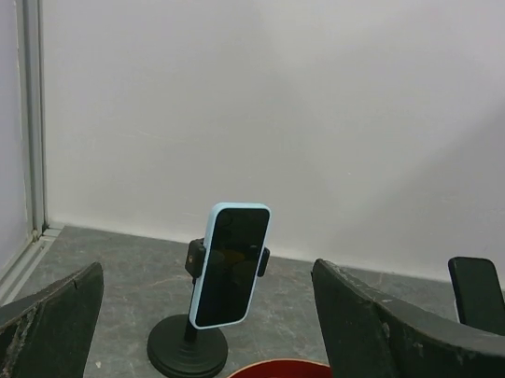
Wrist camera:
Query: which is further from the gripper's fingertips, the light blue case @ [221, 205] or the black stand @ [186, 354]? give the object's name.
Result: the black stand
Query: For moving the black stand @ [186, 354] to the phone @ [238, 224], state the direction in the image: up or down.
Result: up
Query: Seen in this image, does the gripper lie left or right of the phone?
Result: left
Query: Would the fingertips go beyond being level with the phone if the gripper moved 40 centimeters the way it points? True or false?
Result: true
